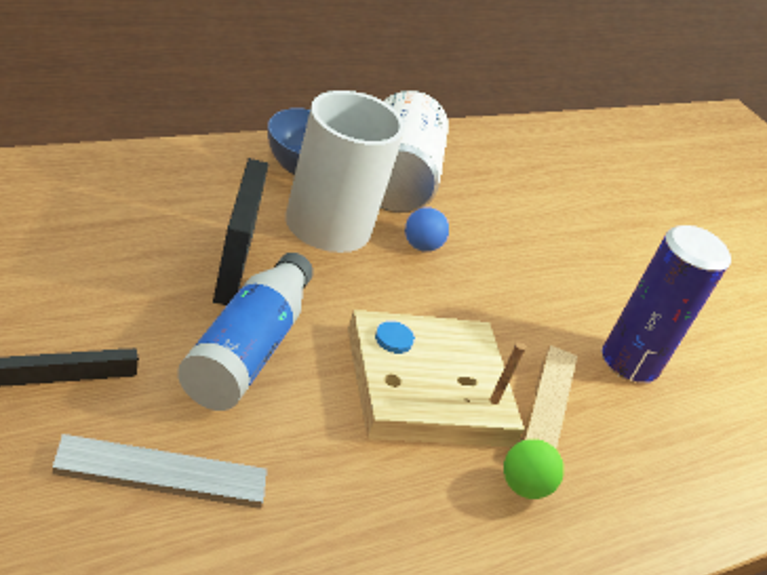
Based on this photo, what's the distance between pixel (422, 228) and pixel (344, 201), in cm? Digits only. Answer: 8
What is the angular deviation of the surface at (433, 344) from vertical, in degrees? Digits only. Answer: 90
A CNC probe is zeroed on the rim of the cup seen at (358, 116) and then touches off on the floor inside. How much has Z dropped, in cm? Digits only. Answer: 11
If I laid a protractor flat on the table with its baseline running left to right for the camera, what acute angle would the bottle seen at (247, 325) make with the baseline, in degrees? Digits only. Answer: 70
